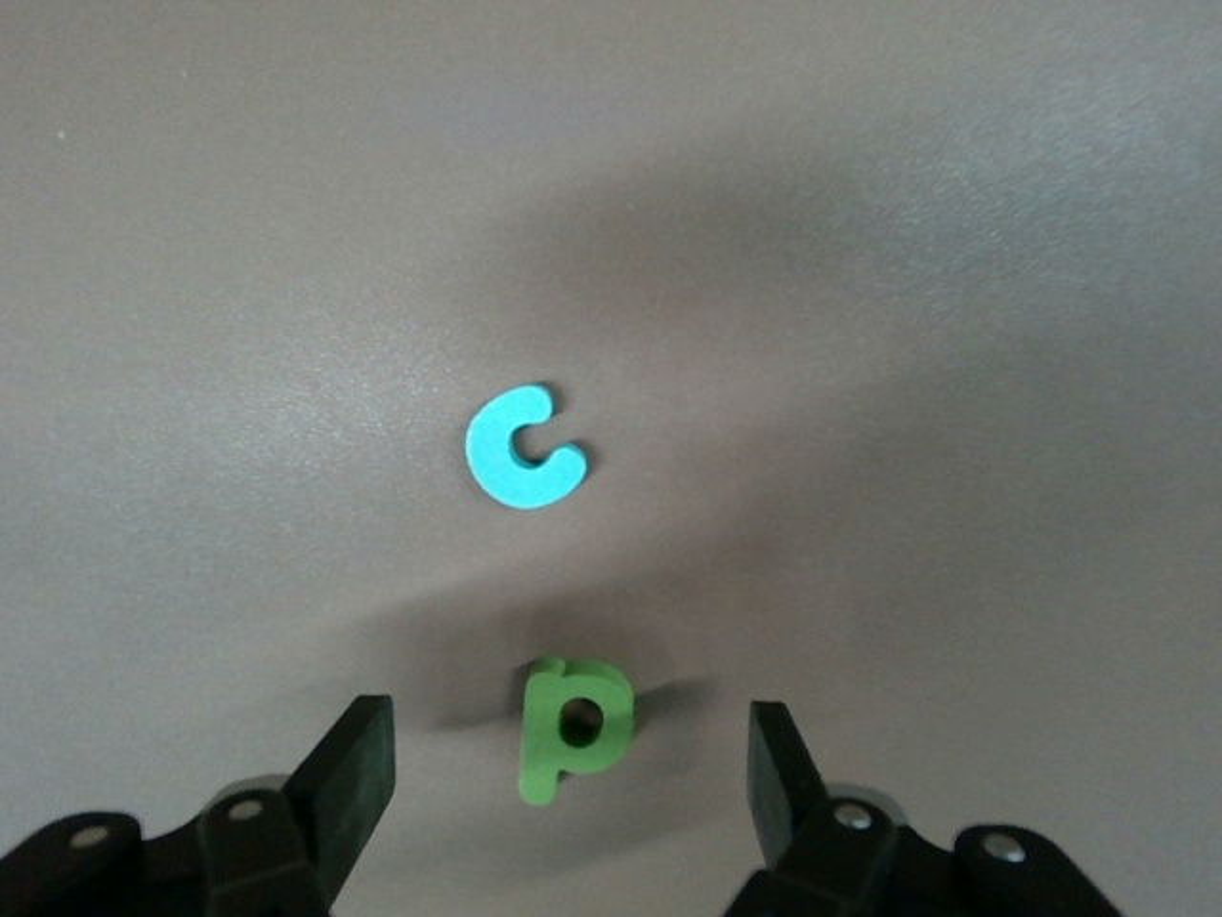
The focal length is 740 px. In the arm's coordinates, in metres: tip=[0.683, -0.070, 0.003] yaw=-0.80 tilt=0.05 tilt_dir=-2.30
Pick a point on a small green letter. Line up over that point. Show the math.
Small green letter: pixel (558, 746)
Spot straight below the gripper: (571, 742)
Offset right in the image ~ -0.004 m
Offset up in the image ~ -0.001 m
Image right, in the arm's axes = (cos(yaw), sin(yaw)) = (cos(-0.80), sin(-0.80)) = (0.697, -0.717)
Image up, in the arm's axes = (-sin(yaw), cos(yaw)) = (0.717, 0.697)
Move = offset right * image right + offset up * image up = -0.004 * (0.697, -0.717) + (-0.001) * (0.717, 0.697) = (-0.004, 0.002) m
Goal = tip + move = (0.683, -0.070) + (-0.004, 0.002) = (0.679, -0.068) m
Length of the move = sqrt((-0.004)**2 + 0.002**2) = 0.004 m
Lined up to begin with (within 0.02 m)? 0.004 < 0.02, so yes
